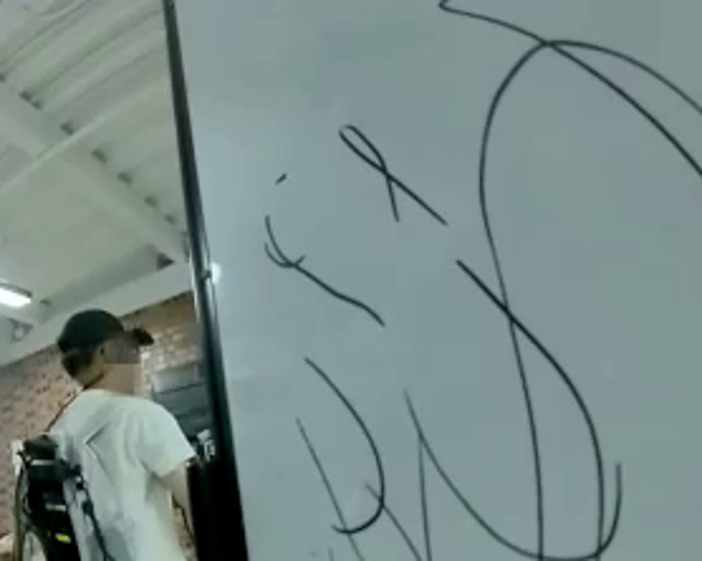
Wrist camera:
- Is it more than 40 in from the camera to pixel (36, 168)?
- yes
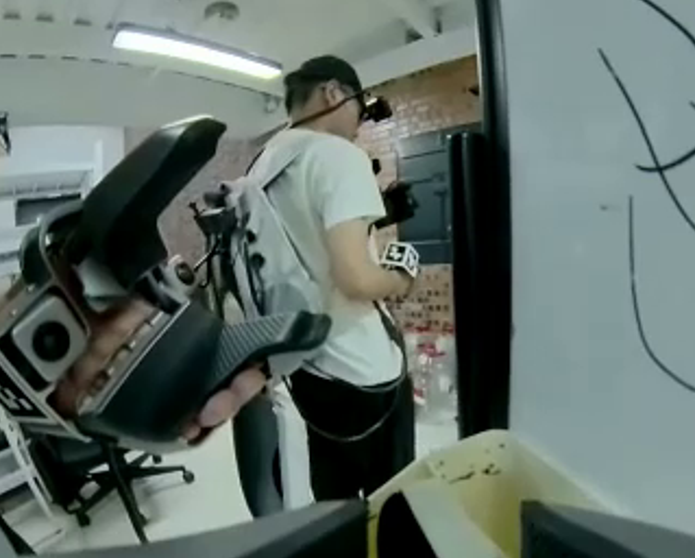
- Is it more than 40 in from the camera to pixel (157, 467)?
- yes
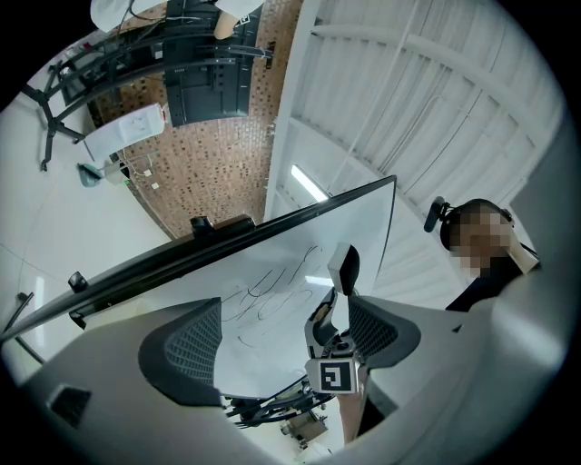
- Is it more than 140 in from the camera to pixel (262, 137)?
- no
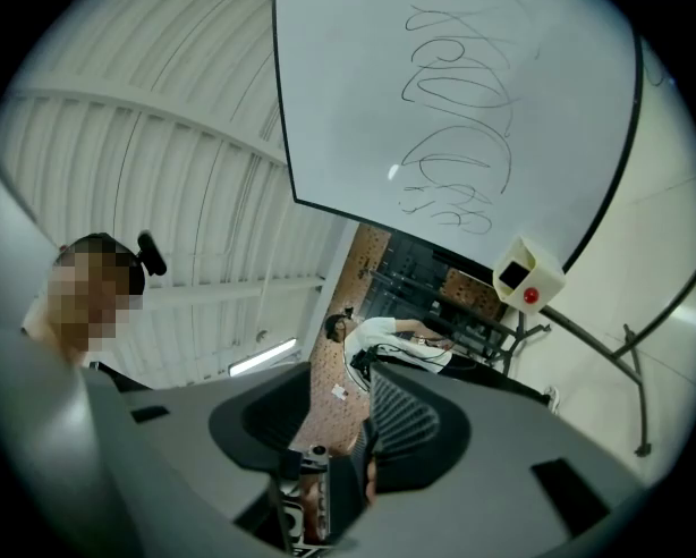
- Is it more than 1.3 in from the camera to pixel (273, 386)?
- yes
